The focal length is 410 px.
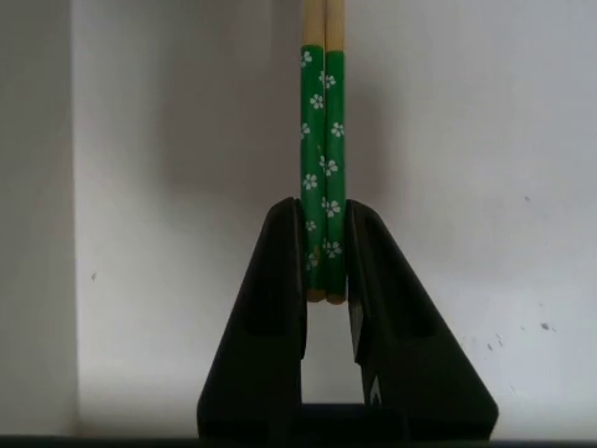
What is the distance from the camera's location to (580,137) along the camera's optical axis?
17.3 cm

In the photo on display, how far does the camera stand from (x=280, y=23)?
0.530 feet

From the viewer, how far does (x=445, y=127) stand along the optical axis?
0.575 feet

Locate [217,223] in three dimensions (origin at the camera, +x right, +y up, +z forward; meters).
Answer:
(-0.036, 0.000, 0.180)

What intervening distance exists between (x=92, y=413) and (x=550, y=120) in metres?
0.258

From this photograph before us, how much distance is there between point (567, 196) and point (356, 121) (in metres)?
0.100

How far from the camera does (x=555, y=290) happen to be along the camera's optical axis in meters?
0.186

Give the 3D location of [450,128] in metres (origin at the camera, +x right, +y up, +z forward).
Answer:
(0.065, 0.041, 0.175)

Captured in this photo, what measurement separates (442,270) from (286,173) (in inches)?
3.35

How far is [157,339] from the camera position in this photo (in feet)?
0.631

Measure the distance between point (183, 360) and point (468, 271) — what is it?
0.141 m

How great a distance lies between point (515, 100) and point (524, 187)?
0.038 meters

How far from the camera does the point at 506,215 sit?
18.5cm

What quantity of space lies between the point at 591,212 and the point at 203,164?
17.1 cm

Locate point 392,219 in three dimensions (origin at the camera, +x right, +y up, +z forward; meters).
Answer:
(0.043, 0.002, 0.186)

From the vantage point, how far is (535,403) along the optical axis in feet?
0.655

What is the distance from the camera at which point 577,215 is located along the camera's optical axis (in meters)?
0.181

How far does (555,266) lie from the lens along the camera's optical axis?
0.606 ft
